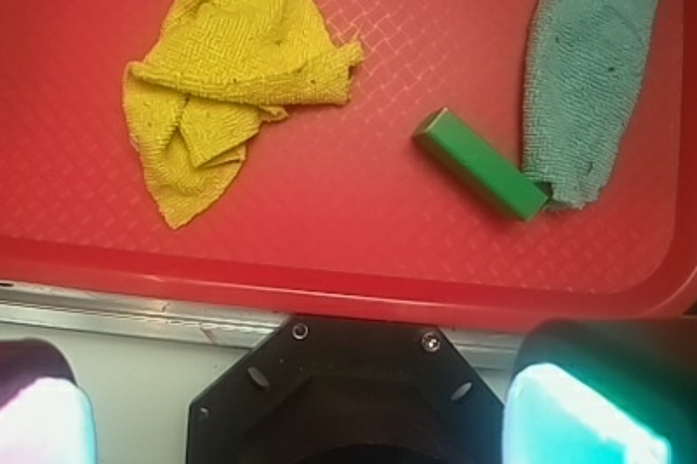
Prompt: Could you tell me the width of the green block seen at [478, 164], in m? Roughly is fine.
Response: A gripper closing on the green block seen at [478, 164] needs an opening of about 0.02 m.

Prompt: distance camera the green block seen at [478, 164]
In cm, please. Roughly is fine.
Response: The distance from the camera to the green block seen at [478, 164] is 25 cm.

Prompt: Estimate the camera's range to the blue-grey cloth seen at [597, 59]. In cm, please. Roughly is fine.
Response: In this image, the depth of the blue-grey cloth seen at [597, 59] is roughly 27 cm.

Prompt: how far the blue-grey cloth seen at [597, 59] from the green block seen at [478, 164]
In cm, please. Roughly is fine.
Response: The blue-grey cloth seen at [597, 59] and the green block seen at [478, 164] sit about 8 cm from each other.

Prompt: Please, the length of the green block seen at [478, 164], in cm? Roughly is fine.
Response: From one end to the other, the green block seen at [478, 164] is roughly 6 cm.

